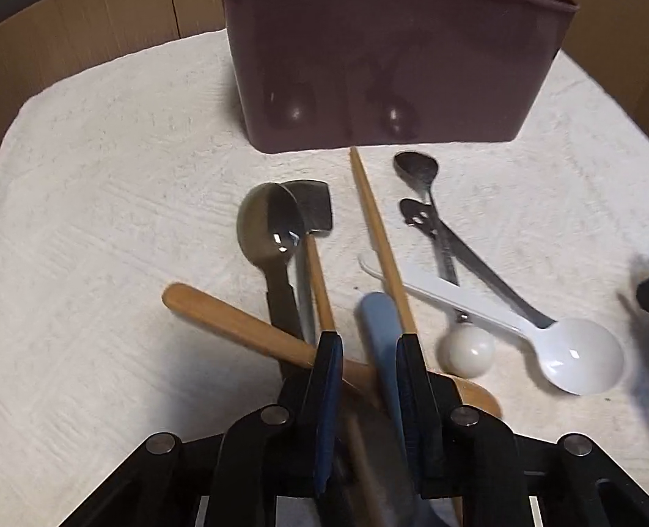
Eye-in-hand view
**Question:** What distance is the white spoon @ <580, 355> from the camera at (cm)? Reply in plain English.
**Answer:** Looks like 13.2 cm.

**Question:** Tell which is farther away: the wooden spoon @ <231, 313> or the dark purple caddy @ <396, 76>. Reply in plain English.
**Answer:** The dark purple caddy is further.

**Question:** So how far away from us is the white ball @ <465, 350> in this picture (cm)? Reply in plain English.
**Answer:** The white ball @ <465, 350> sits about 13.5 cm away.

**Question:** distance from camera to the blue spoon @ <377, 331> (cm)? Reply in plain English.
**Answer:** It's roughly 14.3 cm from the lens.

**Question:** Please identify which of the point at <472, 86> and the point at <349, 10> is nearest the camera. Reply in plain English.
**Answer:** The point at <349, 10> is closer to the camera.

**Question:** What distance separates the chopstick @ <371, 209> from the camera (cm)? Reply in plain English.
**Answer:** Roughly 18.5 cm from the viewpoint.

